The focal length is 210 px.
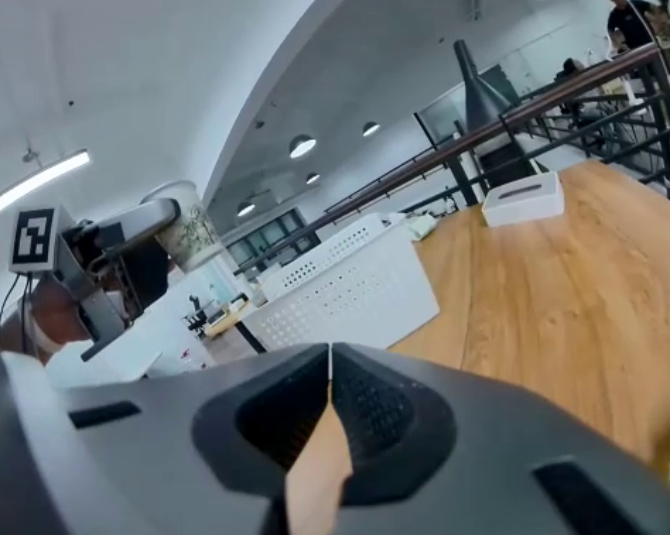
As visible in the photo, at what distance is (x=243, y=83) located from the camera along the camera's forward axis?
1213mm

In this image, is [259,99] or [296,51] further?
[259,99]

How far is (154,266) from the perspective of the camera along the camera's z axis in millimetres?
217

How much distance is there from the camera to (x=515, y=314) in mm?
284

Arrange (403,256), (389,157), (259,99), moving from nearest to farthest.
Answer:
(403,256), (259,99), (389,157)

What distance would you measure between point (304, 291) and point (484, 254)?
0.43 meters

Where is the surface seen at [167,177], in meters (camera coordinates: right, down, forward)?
(-2.586, -1.315, 2.551)

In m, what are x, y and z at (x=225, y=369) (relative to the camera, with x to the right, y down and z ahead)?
(-0.042, 0.040, 0.074)

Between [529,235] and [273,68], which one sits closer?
[529,235]

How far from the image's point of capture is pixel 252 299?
63.18 inches

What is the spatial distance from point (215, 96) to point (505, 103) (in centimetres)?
225.1

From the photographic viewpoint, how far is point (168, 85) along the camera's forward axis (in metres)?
1.61

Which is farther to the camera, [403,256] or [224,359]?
[224,359]

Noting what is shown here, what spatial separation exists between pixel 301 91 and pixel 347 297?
4332mm

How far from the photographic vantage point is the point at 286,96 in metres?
3.05

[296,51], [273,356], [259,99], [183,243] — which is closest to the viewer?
[273,356]

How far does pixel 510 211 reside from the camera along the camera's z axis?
452mm

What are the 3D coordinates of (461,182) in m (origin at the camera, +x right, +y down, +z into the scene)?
(0.680, -0.435, 0.977)

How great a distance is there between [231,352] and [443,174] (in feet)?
20.04

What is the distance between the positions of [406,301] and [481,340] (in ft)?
0.46

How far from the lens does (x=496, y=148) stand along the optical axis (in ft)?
13.15

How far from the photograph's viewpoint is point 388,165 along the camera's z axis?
5.67 m

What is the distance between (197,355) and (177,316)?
0.59m
